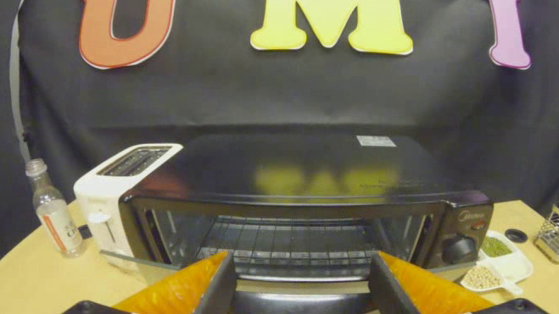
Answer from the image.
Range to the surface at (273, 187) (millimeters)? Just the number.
232
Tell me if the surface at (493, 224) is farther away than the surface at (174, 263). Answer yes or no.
yes
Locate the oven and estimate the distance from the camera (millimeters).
(305, 205), 204 mm
